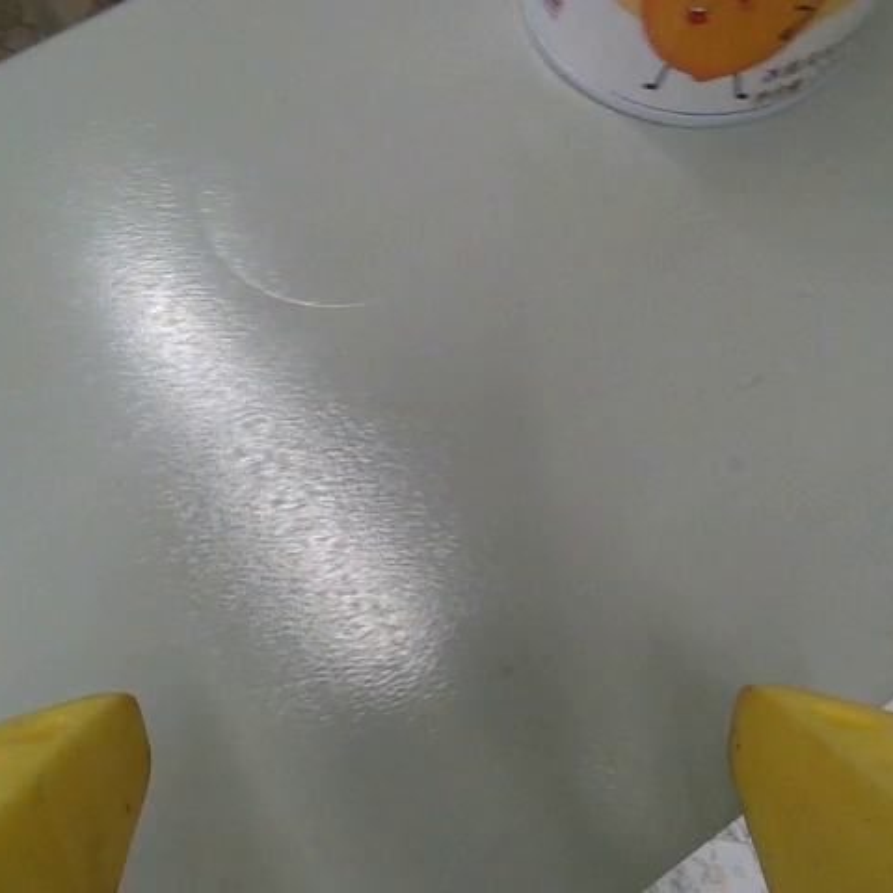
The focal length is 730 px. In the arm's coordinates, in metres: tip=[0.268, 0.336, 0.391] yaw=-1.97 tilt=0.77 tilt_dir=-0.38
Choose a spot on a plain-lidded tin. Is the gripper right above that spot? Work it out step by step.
Plain-lidded tin: at (694, 64)
Spot straight below the gripper: (439, 717)
Gap right in the picture ≈ 0.052 m
Gap up in the picture ≈ 0.116 m
Picture right, in the arm's axes = (cos(yaw), sin(yaw)) = (cos(-1.97), sin(-1.97)) = (-0.389, -0.921)
Picture up, in the arm's axes = (-sin(yaw), cos(yaw)) = (0.921, -0.389)
Move = gap right × picture right + gap up × picture up = 0.052 × (-0.389, -0.921) + 0.116 × (0.921, -0.389) = (0.087, -0.093) m
Target = tip + move = (0.268, 0.336) + (0.087, -0.093) = (0.355, 0.243) m
Distance to move = √(0.087² + (-0.093)²) = 0.127 m
Lined up (within 0.02 m)? 0.127 ≥ 0.02, so no
